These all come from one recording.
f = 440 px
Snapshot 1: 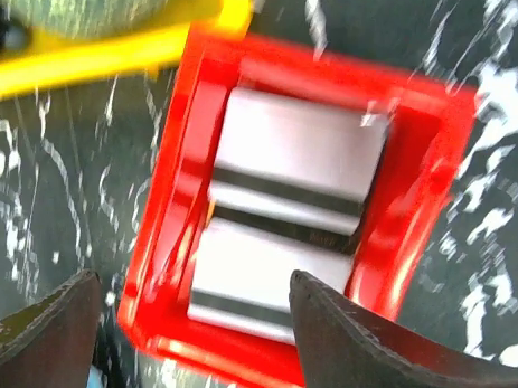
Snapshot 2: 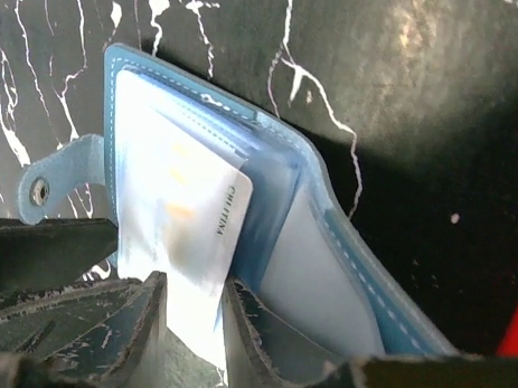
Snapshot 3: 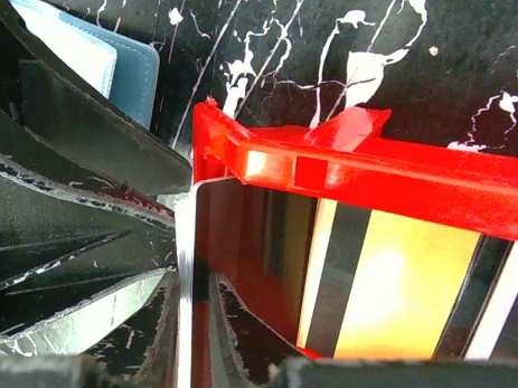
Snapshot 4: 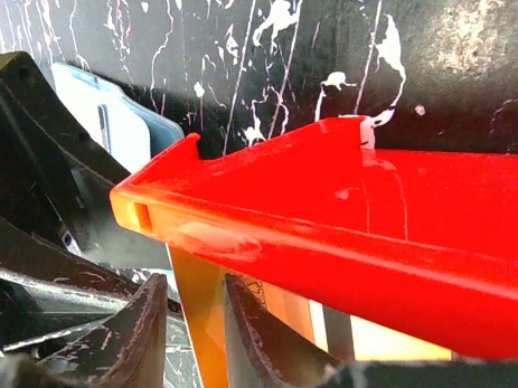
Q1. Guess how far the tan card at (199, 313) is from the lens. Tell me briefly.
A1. Roughly 139 millimetres from the viewpoint.

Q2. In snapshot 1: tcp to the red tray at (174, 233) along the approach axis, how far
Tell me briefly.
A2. Close to 65 millimetres.

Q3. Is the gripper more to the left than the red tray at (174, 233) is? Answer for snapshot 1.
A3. no

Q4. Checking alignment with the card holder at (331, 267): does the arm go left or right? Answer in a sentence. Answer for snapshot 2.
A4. I'd say right.

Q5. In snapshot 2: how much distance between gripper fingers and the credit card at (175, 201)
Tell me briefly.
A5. 30 millimetres from the fingertips.

